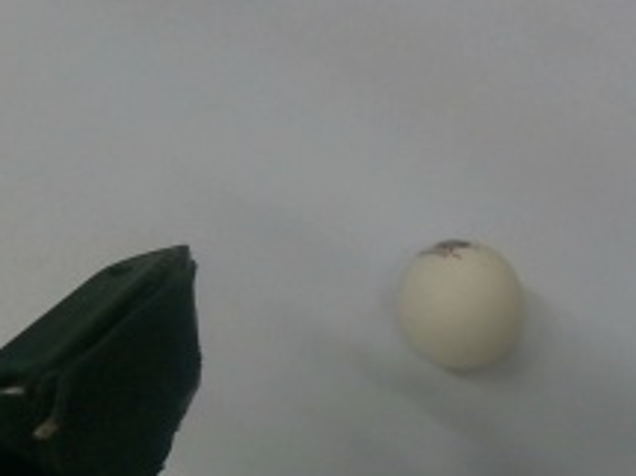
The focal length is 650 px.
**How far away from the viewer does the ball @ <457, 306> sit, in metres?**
0.183 metres.

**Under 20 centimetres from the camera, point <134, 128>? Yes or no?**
No.

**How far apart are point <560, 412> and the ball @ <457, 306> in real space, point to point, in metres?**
0.055 metres.

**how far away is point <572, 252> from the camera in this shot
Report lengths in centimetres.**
23.1 centimetres.

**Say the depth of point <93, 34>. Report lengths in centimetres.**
32.4 centimetres.

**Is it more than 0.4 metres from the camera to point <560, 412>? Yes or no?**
No.

